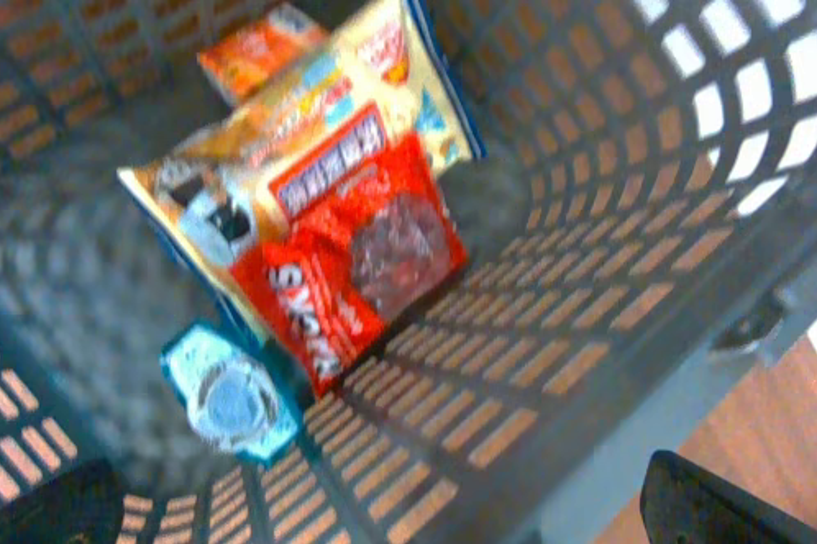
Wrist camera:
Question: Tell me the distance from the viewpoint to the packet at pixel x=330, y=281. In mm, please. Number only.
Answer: 321

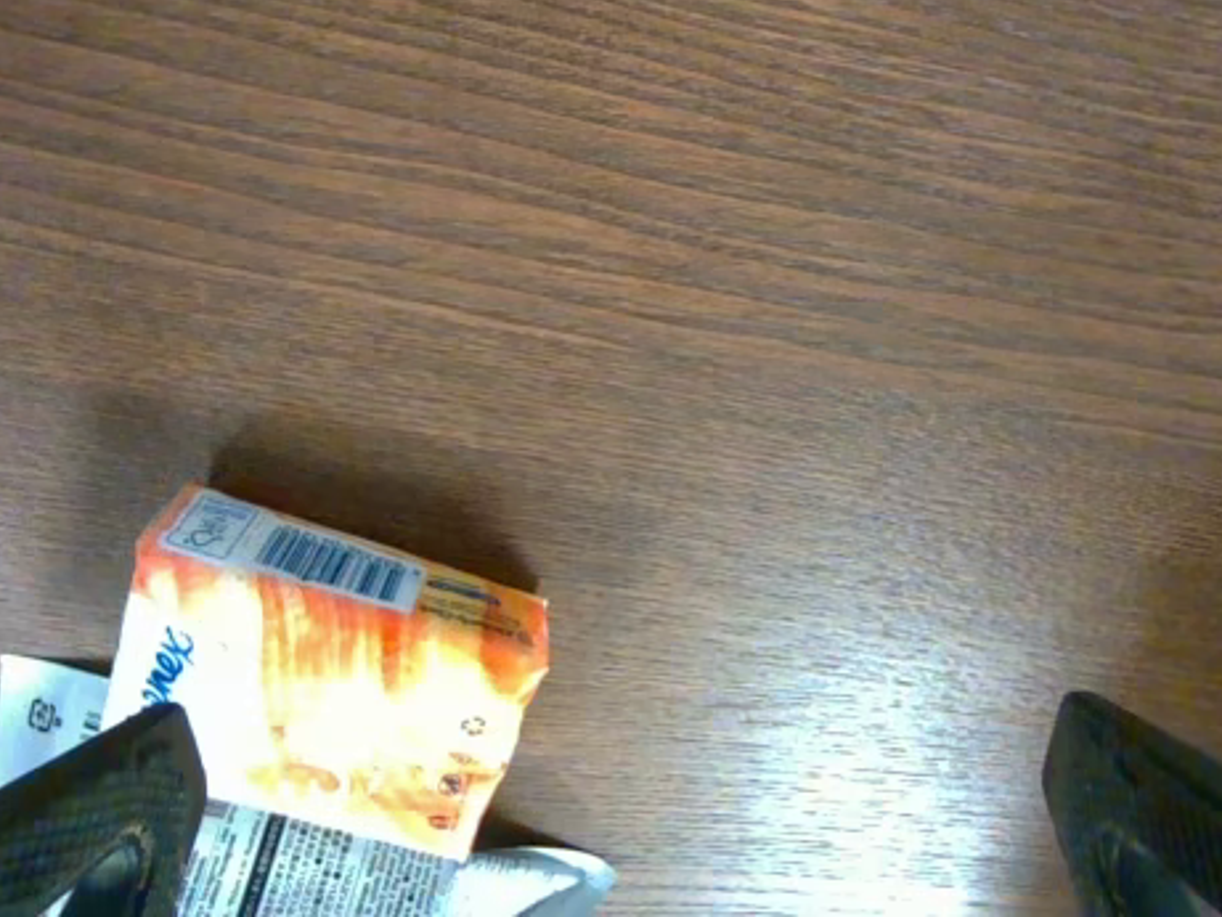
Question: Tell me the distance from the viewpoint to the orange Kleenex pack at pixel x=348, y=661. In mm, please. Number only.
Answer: 154

